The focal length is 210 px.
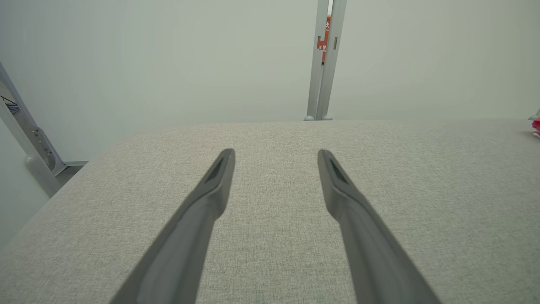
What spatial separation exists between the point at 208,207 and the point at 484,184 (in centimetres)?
36.5

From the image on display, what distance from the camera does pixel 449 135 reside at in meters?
0.38

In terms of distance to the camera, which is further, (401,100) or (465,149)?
(401,100)

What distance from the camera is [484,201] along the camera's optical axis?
0.24 m

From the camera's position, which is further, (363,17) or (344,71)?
(344,71)

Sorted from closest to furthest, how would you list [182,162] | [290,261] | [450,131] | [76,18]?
[290,261], [182,162], [450,131], [76,18]

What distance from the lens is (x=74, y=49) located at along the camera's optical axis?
22.84 inches

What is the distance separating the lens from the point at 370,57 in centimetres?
65.8

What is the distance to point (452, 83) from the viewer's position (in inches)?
28.37

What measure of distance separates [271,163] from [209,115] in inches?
19.49

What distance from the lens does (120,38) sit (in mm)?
577

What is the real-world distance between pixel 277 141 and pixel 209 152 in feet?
0.38

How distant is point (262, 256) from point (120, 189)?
0.699 ft

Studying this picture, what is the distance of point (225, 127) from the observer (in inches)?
16.40

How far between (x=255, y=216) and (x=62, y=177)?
97.4 centimetres

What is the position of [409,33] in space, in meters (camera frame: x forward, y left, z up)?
(0.624, -0.436, 0.350)

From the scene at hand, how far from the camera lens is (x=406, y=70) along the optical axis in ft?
2.25

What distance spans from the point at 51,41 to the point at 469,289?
100.3 centimetres

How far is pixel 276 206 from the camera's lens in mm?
238

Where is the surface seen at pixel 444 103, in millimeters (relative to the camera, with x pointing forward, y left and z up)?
(762, -666, 160)

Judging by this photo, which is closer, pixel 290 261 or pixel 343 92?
pixel 290 261

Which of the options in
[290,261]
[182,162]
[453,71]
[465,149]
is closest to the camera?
[290,261]

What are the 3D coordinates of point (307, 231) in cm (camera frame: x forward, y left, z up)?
(21.2, -3.9, -8.9)
